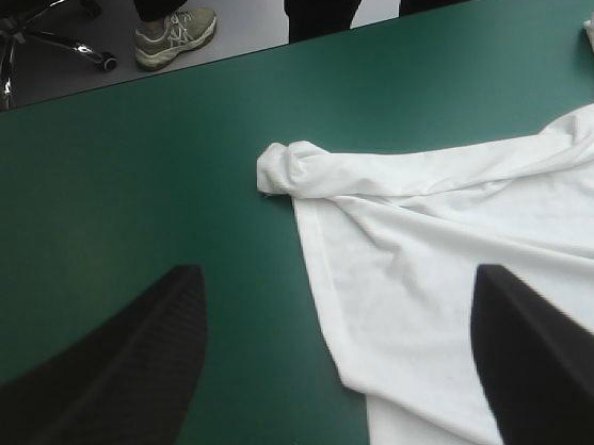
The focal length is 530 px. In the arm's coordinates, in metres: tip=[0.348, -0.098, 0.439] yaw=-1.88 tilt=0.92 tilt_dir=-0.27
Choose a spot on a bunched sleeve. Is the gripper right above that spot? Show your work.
Bunched sleeve: at (293, 169)
Where the gripper would land: (370, 436)
Offset right in the picture ≈ -0.062 m
Offset up in the picture ≈ 0.234 m
Picture right, in the arm's axes = (cos(yaw), sin(yaw)) = (cos(-1.88), sin(-1.88)) = (-0.304, -0.953)
Picture up, in the arm's axes = (-sin(yaw), cos(yaw)) = (0.953, -0.304)
Move = offset right · picture right + offset up · picture up = -0.062 · (-0.304, -0.953) + 0.234 · (0.953, -0.304) = (0.242, -0.012) m
New position = tip + move = (0.348, -0.098) + (0.242, -0.012) = (0.590, -0.110) m
Length of the move = √(0.242² + (-0.012)²) = 0.242 m
Lined up (within 0.02 m)? 0.242 ≥ 0.02, so no
